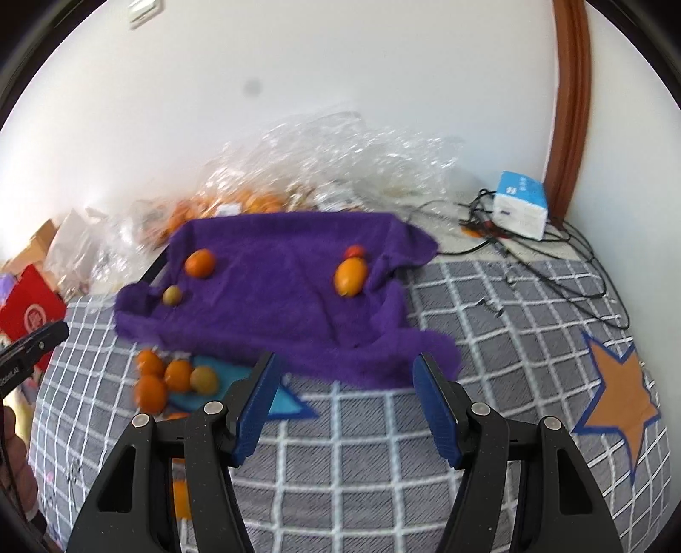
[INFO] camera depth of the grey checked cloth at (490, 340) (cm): 22
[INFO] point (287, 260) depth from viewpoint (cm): 32
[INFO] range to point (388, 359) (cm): 19
